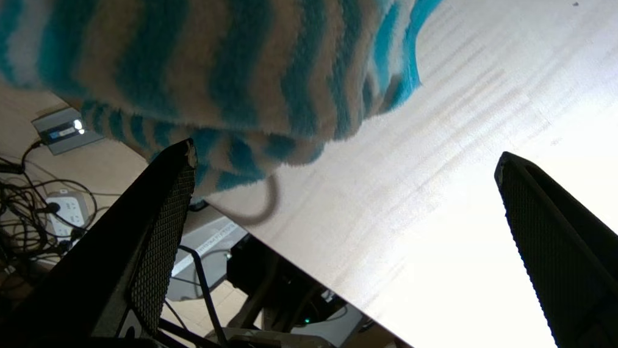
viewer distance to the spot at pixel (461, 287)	0.330 m
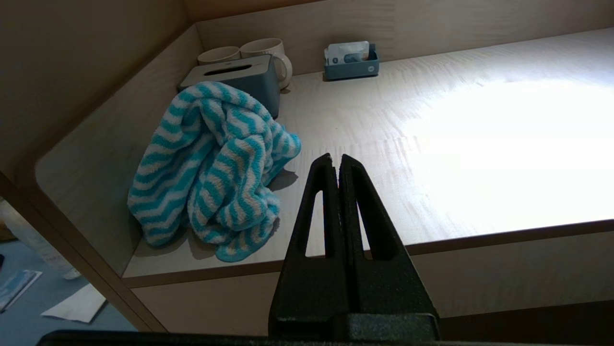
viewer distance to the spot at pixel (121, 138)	0.372 m
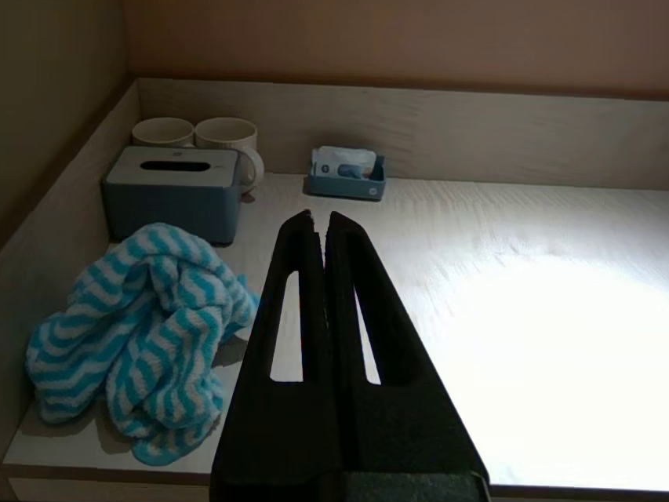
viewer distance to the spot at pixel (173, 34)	0.703 m
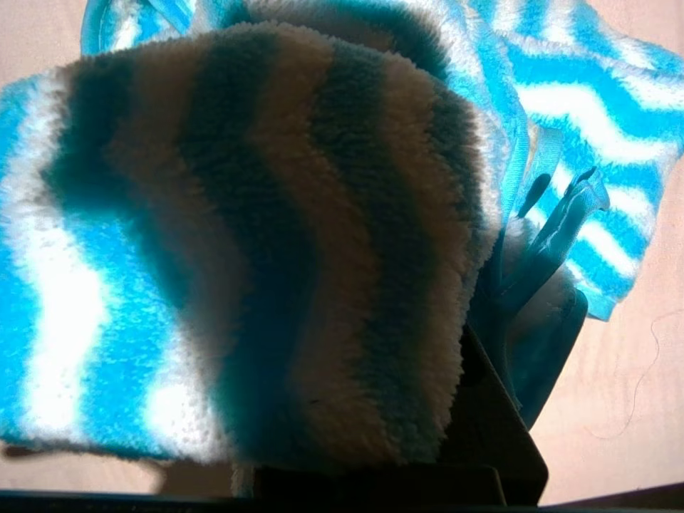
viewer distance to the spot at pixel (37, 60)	0.158 m
